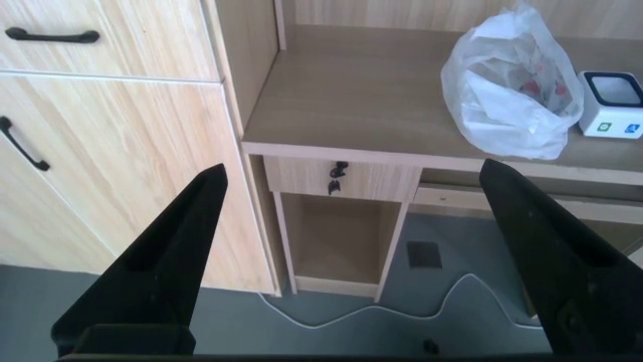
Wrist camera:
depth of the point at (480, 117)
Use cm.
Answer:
about 47.4 centimetres
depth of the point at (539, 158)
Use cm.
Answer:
about 49.9 centimetres
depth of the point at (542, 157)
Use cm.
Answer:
about 49.2 centimetres
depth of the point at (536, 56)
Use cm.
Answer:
about 59.5 centimetres
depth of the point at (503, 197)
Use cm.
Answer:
about 11.3 centimetres
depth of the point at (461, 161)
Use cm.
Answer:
about 50.1 centimetres
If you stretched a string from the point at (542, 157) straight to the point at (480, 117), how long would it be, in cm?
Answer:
about 11.6 centimetres
